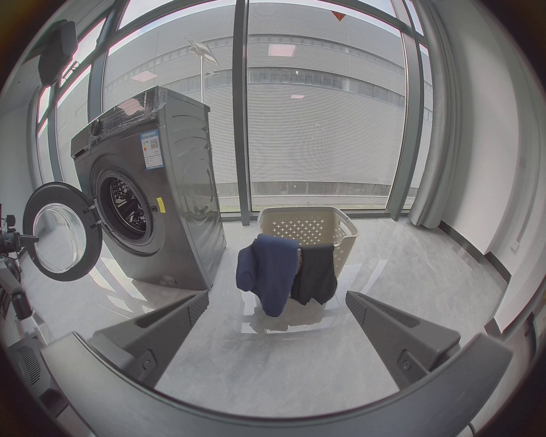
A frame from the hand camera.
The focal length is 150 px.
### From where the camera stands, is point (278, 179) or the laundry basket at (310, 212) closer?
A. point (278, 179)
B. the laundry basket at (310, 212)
B

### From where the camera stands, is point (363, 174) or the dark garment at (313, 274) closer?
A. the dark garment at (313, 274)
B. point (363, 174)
A

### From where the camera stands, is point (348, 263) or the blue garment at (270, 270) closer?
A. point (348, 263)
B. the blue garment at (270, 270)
B

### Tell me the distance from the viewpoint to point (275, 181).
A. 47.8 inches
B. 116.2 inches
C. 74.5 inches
A

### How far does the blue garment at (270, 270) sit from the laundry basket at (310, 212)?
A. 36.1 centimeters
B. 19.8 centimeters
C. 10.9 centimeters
A

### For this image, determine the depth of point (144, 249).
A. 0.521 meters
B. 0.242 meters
A

